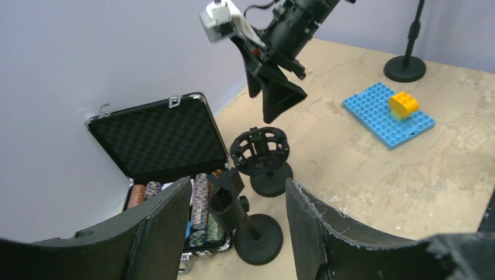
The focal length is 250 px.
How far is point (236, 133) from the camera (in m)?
0.767
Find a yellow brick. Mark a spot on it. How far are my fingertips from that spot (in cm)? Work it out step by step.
Where the fingertips would meet: at (237, 183), depth ≈ 14.8 cm
Yellow brick: at (403, 103), depth ≈ 58.4 cm
Forward = object depth − fingertip depth = 58.4 − 14.8 = 43.6 cm
Right of the fingertips ≈ 36.4 cm
Down from the fingertips ≈ -11.5 cm
Total distance = √(forward² + right² + down²) = √(43.6² + 36.4² + (-11.5)²) = 57.9 cm
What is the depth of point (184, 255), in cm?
53.9
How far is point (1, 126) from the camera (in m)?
0.488
